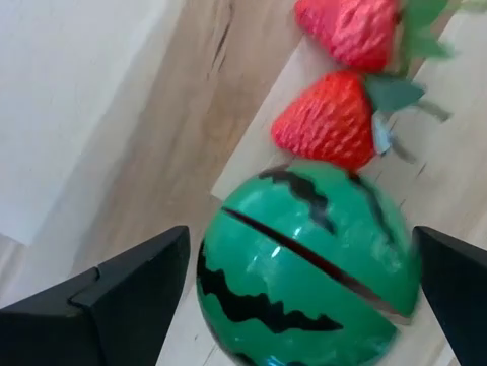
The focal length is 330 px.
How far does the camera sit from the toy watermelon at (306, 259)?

73 millimeters

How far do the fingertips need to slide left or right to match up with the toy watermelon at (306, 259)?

4 millimeters left

